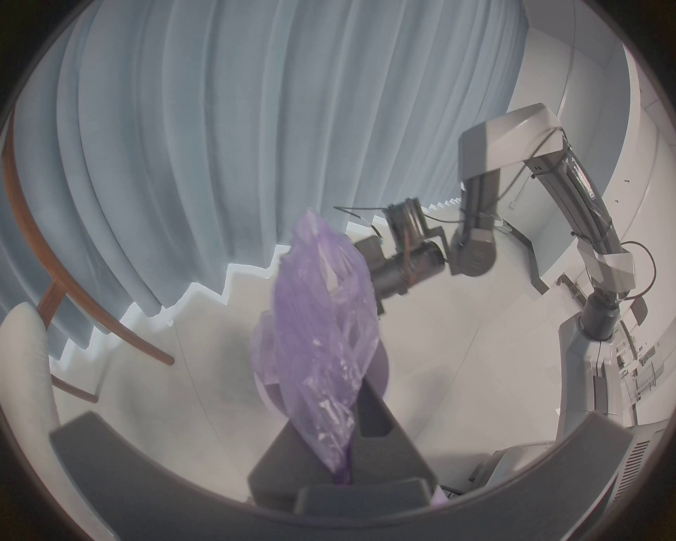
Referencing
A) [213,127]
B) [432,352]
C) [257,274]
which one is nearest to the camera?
[213,127]

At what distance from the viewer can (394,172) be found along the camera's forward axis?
0.887 m

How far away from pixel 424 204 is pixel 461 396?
4.392 ft

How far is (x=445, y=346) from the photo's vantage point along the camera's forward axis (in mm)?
594

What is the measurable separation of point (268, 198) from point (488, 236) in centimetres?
55.1

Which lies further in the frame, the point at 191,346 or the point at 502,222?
the point at 502,222

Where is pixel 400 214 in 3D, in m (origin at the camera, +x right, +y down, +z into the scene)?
(0.088, -0.078, 0.240)

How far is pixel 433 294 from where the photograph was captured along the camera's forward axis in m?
0.769

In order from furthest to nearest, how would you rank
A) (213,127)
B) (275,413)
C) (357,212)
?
(357,212), (213,127), (275,413)

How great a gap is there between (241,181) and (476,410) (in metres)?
1.029

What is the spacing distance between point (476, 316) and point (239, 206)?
41.69 inches

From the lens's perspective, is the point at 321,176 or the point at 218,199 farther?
the point at 321,176

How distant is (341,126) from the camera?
1.750ft

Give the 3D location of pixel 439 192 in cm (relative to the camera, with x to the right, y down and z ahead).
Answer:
(88.8, -68.3, 139.6)

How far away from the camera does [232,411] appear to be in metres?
0.348

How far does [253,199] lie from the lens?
0.467 metres

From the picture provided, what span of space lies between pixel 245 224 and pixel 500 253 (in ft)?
6.103

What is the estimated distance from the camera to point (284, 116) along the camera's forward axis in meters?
0.418

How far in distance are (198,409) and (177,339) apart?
0.225 m

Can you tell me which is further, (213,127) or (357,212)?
(357,212)

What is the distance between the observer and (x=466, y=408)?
43.6 cm

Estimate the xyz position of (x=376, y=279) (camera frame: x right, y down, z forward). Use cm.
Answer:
(5.4, 1.2, 24.9)

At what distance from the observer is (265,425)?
1.139 feet
